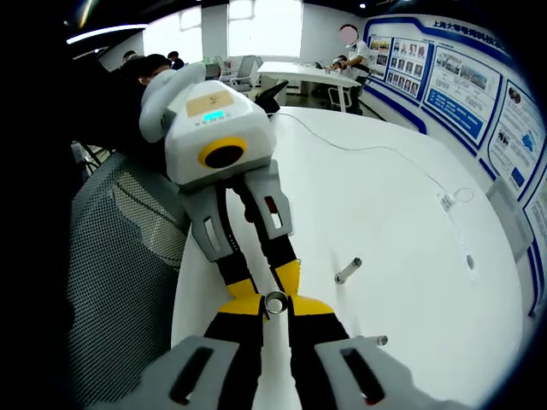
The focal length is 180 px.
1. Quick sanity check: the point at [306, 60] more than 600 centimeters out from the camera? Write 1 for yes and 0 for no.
0
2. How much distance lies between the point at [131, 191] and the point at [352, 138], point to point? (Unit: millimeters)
562 millimeters
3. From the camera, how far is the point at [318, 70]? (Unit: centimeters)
198.3 centimeters
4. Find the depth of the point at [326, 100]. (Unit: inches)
79.6 inches
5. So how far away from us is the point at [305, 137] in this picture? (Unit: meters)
0.462 meters
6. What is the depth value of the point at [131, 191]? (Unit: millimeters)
204 millimeters
